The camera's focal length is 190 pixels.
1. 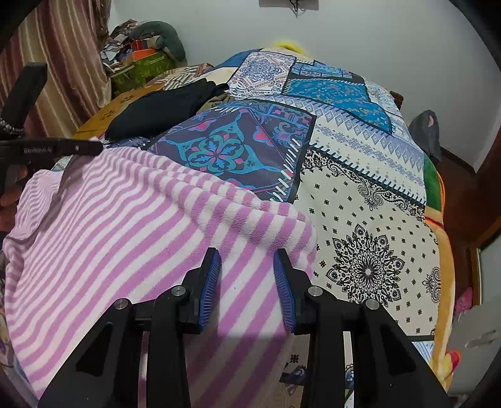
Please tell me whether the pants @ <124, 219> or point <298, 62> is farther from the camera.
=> point <298, 62>
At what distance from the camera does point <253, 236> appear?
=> 126mm
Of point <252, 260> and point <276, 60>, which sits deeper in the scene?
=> point <276, 60>
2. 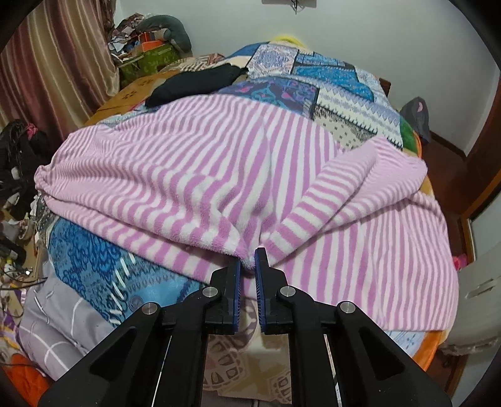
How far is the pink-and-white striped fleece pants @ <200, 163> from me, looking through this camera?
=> 174mm
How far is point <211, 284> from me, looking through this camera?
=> 86mm
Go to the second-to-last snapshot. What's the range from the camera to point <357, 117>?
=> 271mm
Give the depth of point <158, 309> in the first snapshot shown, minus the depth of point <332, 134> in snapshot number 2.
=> -246mm
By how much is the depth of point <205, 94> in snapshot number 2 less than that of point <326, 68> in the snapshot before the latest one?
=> 71mm
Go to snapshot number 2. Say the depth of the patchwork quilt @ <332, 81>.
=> 382mm
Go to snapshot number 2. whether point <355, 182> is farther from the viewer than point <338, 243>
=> yes
